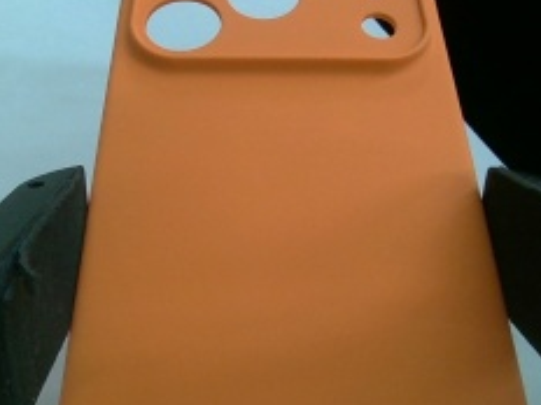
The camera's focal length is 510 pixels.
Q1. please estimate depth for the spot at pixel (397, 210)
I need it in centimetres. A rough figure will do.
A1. 9 centimetres

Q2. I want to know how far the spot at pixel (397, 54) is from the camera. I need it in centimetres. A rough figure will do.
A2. 10 centimetres

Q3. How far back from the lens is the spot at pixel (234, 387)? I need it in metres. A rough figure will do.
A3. 0.07 metres

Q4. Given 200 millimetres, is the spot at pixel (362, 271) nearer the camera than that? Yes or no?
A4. yes

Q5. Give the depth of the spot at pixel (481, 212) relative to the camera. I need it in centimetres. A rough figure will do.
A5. 9 centimetres

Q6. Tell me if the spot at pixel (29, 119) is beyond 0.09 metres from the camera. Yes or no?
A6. yes

